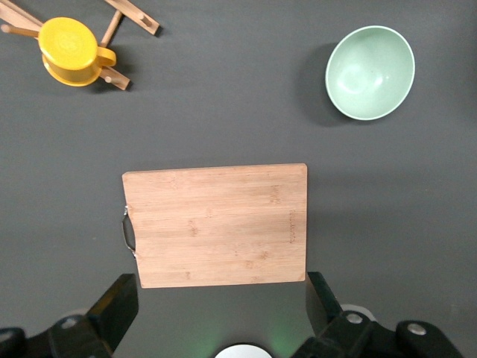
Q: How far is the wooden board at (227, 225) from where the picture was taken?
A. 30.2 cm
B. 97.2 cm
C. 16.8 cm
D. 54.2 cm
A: D
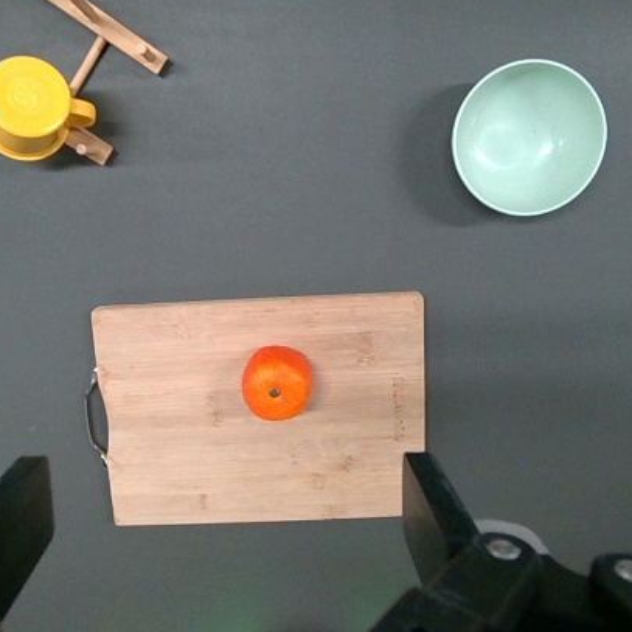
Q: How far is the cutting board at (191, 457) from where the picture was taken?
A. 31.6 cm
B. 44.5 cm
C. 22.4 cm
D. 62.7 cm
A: D
